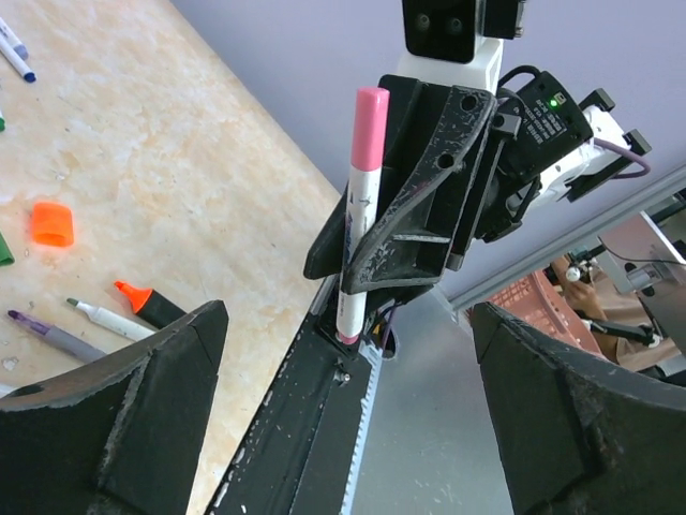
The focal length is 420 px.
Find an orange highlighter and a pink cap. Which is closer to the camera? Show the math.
Orange highlighter: pixel (151, 306), depth: about 34.0 cm
Pink cap: pixel (372, 99), depth: about 15.0 cm
Comparison: 15.0 < 34.0
Closer to the camera: pink cap
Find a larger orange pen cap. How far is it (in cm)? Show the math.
Position in the image: (50, 219)
Edges: (52, 203), (52, 245)
Apparent span = 245 - 203 = 42 px
Physical span: about 3.3 cm
Distance = focal length * physical span / apparent span = 420 * 3.3 / 42 = 33.0 cm
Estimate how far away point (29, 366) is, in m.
0.27
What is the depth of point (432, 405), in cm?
61.8
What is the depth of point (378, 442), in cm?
48.0
